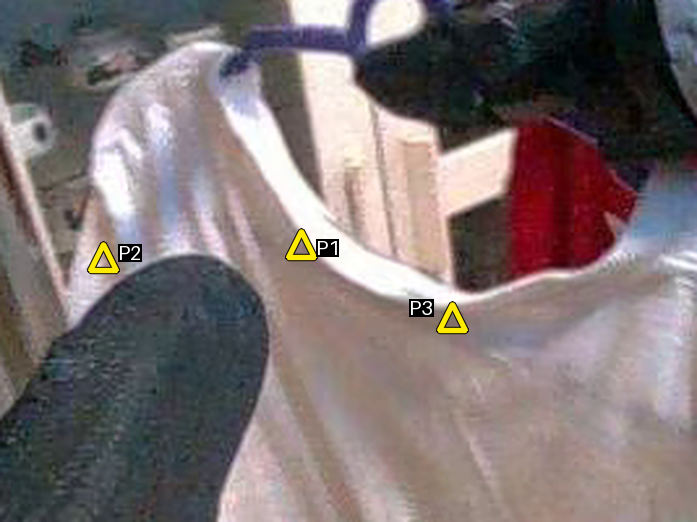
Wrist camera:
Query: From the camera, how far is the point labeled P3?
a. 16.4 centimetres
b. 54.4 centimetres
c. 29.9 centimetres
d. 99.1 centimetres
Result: c.
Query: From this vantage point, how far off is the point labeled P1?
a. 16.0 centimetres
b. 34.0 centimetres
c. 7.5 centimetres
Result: b.
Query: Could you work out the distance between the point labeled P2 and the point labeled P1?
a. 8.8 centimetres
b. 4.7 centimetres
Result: a.
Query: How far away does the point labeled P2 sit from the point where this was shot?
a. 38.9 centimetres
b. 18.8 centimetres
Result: a.
